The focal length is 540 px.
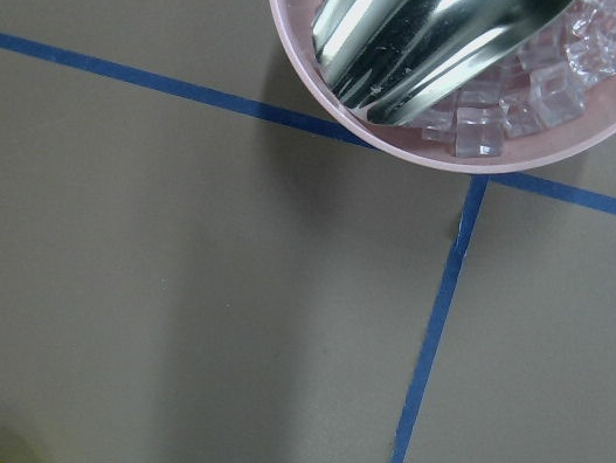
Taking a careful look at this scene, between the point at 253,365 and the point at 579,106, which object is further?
the point at 253,365

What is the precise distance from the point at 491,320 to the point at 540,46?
0.166m

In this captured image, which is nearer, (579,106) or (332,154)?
(579,106)

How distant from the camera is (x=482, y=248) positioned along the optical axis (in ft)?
1.132

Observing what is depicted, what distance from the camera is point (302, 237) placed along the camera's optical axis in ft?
1.163

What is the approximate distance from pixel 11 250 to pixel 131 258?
0.085m

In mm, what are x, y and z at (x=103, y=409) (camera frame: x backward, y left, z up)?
(-368, 140, -122)

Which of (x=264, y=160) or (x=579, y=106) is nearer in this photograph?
(x=579, y=106)

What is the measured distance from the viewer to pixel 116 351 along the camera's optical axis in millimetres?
366

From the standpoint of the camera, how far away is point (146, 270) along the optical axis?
1.192 feet

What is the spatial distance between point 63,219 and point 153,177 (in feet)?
0.226

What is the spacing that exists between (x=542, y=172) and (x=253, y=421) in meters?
0.248

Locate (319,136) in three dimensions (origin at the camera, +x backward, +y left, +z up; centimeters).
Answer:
(-35.2, -0.8, 6.2)

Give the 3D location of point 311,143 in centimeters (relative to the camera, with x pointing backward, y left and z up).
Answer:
(-35.2, -0.2, 5.7)

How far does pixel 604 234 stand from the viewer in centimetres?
33.9

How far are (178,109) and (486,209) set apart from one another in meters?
0.211

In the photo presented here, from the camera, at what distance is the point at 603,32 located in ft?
0.949

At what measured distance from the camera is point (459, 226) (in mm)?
346

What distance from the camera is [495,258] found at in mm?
345

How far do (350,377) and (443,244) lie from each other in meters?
0.106

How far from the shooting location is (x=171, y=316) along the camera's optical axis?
0.363 metres
